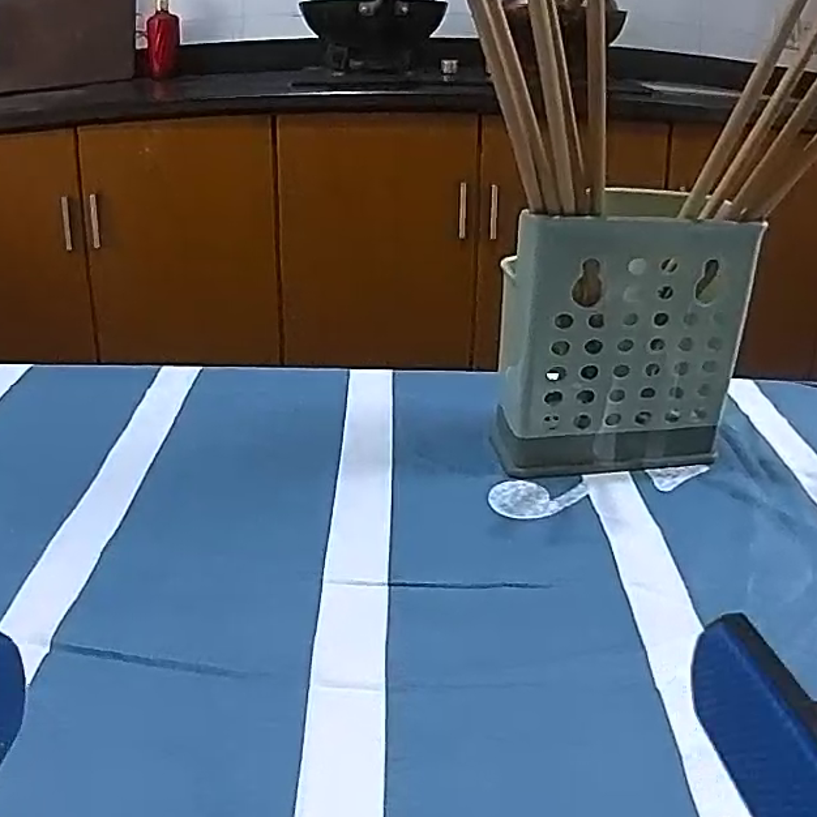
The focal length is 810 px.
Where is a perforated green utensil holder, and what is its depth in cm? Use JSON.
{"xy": [625, 307], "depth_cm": 39.0}
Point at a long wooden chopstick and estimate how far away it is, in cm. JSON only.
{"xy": [713, 165], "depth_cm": 38.2}
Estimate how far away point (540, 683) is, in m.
0.287
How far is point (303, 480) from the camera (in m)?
0.424
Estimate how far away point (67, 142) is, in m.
1.425
